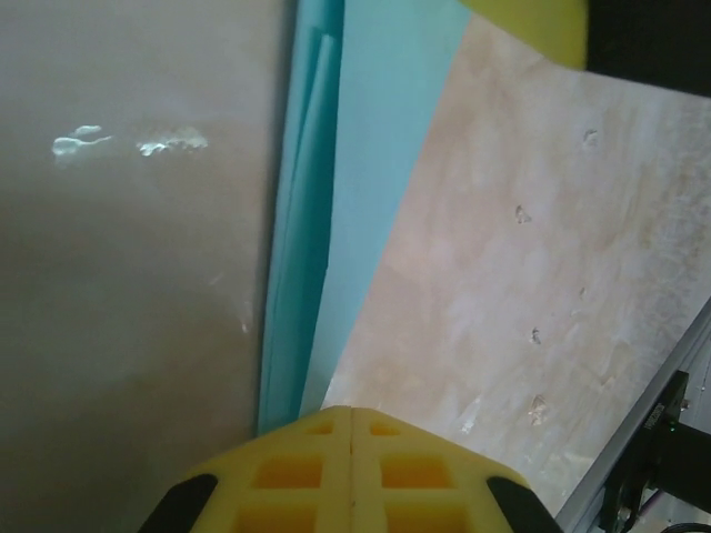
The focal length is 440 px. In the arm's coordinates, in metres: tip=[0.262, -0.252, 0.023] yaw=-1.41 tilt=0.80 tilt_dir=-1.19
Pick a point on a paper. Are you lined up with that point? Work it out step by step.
Paper: at (333, 167)
Where the gripper would land if it went straight down: (322, 410)
Error right in the picture: about 0.003 m
Error up in the picture: about 0.054 m
Picture right, in the arm's axes = (cos(yaw), sin(yaw)) = (cos(-1.41), sin(-1.41)) = (0.160, -0.987)
Picture up, in the arm's axes = (-sin(yaw), cos(yaw)) = (0.987, 0.160)
Move = error right * picture right + error up * picture up = 0.003 * (0.160, -0.987) + 0.054 * (0.987, 0.160) = (0.054, 0.006) m
Target = tip + move = (0.262, -0.252) + (0.054, 0.006) = (0.316, -0.246) m
Length of the move = sqrt(0.054^2 + 0.006^2) = 0.054 m
Lined up (within 0.02 m)? 0.054 >= 0.02, so no
